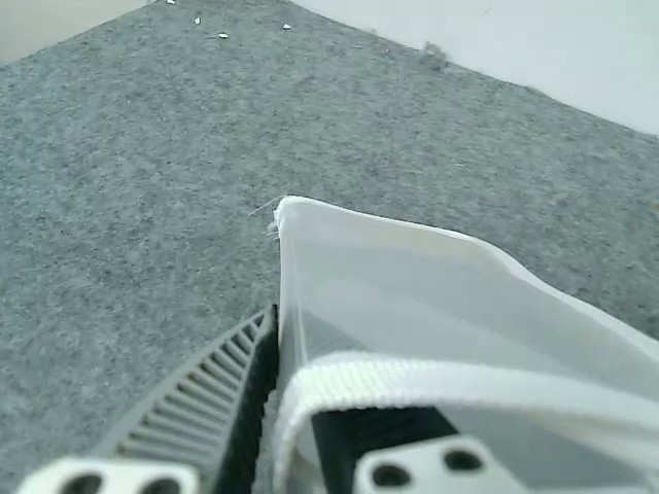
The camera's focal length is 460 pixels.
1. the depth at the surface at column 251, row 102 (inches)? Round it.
14 in
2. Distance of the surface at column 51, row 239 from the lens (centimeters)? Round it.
26 cm
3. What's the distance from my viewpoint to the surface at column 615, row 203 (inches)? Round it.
13 in
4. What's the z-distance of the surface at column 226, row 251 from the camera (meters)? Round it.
0.27 m
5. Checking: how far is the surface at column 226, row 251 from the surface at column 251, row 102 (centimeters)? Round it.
15 cm
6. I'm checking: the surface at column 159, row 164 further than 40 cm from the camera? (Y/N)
N
